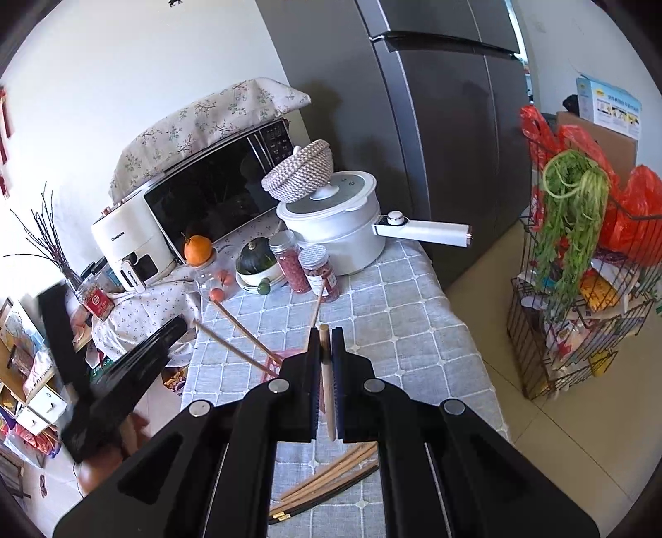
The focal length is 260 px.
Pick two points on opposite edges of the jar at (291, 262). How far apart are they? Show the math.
Real size ≈ 15.3 cm
Opposite edges: (278, 232), (304, 292)
Size in pixels = √((304 − 278)² + (292 − 232)²) = 65 px
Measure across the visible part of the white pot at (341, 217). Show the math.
Real size ≈ 20.1 cm
Opposite edges: (361, 171), (380, 253)
Size in pixels = √((380 − 361)² + (253 − 171)²) = 84 px
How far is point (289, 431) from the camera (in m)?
0.064
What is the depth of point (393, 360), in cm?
40.6
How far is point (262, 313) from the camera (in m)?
0.592
